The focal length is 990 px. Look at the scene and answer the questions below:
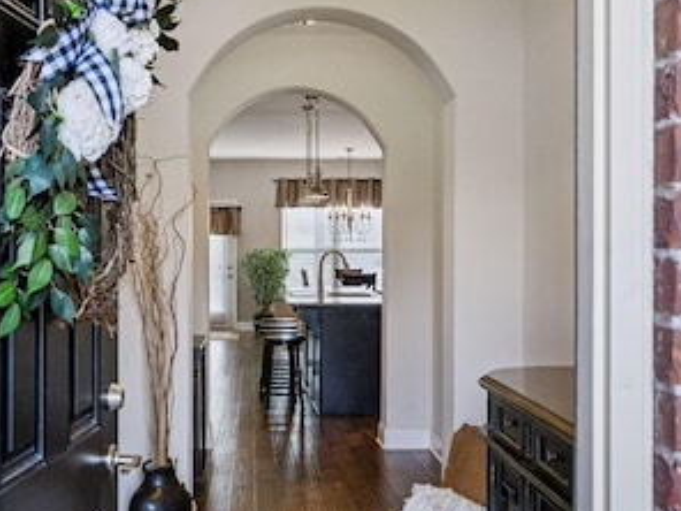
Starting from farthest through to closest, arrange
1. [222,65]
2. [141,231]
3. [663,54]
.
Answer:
[222,65] > [141,231] > [663,54]

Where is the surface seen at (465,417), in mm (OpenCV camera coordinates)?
(579, 758, 4692)

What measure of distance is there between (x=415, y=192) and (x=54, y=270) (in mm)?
5238

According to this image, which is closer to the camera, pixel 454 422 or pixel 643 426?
pixel 643 426

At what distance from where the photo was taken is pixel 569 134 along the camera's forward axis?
155 inches

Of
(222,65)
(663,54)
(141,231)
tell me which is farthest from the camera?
(222,65)

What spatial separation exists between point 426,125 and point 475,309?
224 cm

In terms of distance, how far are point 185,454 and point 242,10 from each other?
2.00 meters

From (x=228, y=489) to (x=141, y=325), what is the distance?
1.57 m

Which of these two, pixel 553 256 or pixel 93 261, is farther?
pixel 553 256

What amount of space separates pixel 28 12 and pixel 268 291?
986 centimetres

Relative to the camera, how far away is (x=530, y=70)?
4482 millimetres

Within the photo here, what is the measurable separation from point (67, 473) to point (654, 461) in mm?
1054

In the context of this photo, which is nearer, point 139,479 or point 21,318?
point 21,318

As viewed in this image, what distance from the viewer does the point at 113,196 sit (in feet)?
5.19

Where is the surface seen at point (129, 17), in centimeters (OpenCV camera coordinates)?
(-32, -36, 148)

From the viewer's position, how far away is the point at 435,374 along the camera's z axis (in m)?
6.00

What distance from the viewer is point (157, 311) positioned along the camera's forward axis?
13.9 feet

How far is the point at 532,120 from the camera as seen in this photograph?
4502 mm

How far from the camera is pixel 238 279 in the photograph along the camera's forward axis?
15.6 metres

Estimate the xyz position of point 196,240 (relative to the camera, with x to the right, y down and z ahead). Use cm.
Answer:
(-96, -10, 649)

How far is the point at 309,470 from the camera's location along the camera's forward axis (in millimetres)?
5917

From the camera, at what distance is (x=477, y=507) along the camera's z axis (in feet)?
12.2
